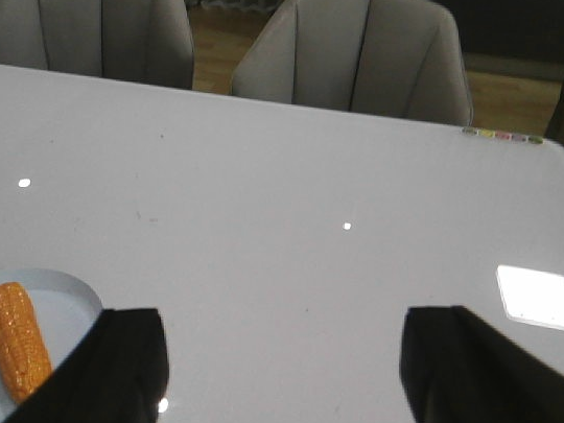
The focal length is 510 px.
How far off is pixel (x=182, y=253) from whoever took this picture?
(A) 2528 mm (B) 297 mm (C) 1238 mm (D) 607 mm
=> (D) 607 mm
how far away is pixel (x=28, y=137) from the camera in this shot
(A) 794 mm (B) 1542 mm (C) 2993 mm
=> (A) 794 mm
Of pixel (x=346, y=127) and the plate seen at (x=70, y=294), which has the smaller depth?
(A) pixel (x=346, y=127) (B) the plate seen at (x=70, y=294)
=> (B) the plate seen at (x=70, y=294)
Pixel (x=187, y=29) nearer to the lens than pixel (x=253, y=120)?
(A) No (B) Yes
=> (A) No
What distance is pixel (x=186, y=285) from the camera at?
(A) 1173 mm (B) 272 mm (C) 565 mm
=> (C) 565 mm
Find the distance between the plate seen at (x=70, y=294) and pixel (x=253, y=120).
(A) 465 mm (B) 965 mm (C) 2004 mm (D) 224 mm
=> (A) 465 mm
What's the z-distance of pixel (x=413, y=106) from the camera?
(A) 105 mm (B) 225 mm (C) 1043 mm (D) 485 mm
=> (C) 1043 mm
